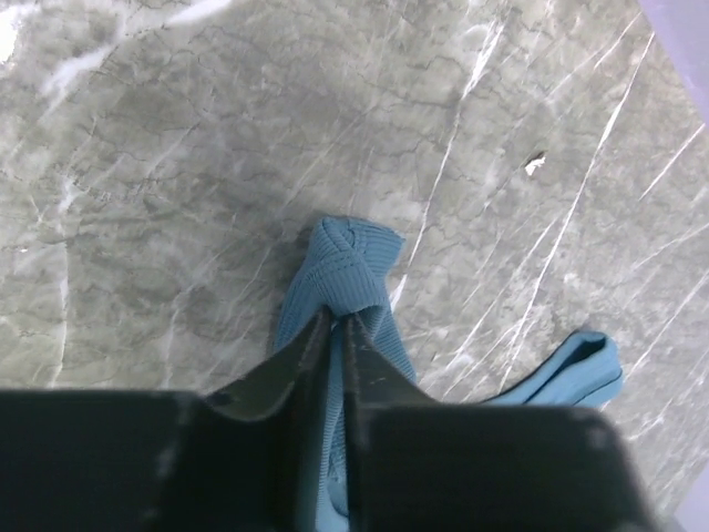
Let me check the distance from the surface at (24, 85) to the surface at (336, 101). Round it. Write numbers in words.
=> Nine centimetres
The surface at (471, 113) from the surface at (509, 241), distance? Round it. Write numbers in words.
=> Seven centimetres
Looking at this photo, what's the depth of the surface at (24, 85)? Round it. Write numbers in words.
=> Eleven centimetres
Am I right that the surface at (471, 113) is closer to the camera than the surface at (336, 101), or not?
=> No
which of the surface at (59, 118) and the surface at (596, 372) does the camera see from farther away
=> The surface at (596, 372)
